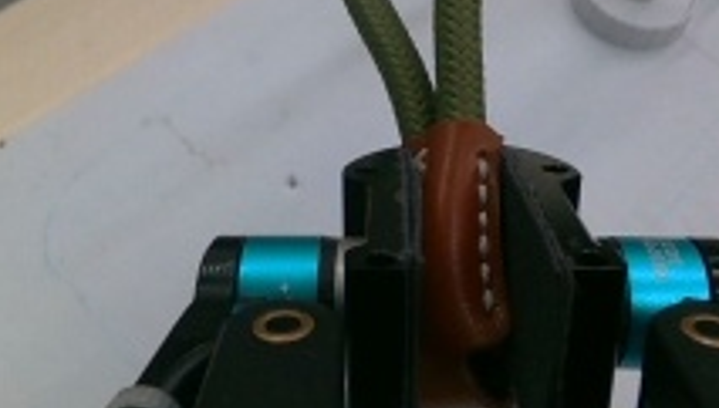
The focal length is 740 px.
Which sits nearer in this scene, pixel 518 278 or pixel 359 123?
pixel 518 278

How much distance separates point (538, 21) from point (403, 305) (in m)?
0.30

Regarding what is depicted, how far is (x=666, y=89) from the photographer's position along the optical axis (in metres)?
0.33

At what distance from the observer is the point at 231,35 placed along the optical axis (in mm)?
337

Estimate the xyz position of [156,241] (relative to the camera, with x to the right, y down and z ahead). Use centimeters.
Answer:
(-8.0, 1.5, 29.5)

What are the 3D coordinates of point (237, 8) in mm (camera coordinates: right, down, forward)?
(-57, -92, 344)

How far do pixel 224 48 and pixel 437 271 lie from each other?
268 millimetres

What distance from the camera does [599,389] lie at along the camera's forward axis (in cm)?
7.7

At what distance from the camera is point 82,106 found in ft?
1.05

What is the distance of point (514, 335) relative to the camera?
0.09 m

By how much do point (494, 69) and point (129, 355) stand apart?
0.648 ft

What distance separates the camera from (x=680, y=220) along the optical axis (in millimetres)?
305

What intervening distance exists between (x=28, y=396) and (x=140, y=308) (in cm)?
4.8

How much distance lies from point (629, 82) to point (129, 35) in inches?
9.32

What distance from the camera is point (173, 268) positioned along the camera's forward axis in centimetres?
29.1

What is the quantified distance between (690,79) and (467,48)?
0.934 ft

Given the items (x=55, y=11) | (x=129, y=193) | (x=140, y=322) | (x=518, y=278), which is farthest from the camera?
(x=55, y=11)

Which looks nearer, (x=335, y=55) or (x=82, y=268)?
(x=82, y=268)

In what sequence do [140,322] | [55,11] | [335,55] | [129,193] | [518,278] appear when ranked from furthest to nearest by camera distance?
[55,11] → [335,55] → [129,193] → [140,322] → [518,278]

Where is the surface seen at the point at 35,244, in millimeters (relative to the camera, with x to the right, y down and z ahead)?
(-127, 16, 294)

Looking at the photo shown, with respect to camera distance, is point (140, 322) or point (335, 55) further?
point (335, 55)

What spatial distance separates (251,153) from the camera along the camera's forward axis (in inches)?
12.30

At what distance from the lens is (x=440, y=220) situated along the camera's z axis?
0.291 feet
